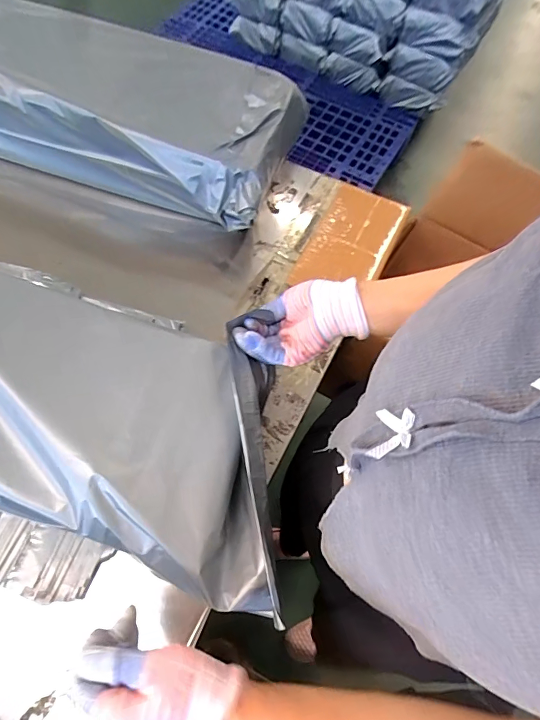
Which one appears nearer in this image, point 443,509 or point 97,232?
point 443,509

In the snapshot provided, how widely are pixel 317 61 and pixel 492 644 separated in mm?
2136

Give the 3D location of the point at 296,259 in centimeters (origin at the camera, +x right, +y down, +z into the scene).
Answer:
(3.4, -15.1, 68.4)

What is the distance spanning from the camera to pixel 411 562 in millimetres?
204

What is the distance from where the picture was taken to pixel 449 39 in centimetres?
159.4

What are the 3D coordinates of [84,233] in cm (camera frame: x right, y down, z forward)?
(-33.5, -21.5, 72.4)

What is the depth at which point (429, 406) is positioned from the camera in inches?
8.33

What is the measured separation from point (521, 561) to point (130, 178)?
2.266 feet

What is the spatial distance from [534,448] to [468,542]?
49 mm

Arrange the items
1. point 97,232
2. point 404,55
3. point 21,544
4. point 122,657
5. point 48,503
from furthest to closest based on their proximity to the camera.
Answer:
point 404,55 > point 97,232 > point 21,544 > point 48,503 > point 122,657

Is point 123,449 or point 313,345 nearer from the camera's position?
point 123,449

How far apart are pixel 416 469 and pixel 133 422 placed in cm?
27.6

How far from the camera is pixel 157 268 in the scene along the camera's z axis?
26.36 inches

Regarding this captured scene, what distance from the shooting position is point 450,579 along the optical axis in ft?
0.612

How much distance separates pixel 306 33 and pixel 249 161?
1.538m

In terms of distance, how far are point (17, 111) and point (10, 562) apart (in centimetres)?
62.7

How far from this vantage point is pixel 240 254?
0.683 m

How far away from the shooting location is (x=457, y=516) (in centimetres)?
18.9

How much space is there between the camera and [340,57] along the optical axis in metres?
1.833

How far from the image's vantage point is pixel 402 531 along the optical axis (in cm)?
21.0

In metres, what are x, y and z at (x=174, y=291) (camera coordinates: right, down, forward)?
(-0.152, -0.098, 0.628)

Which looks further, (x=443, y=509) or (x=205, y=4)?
(x=205, y=4)

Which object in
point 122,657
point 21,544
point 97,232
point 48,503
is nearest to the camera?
point 122,657
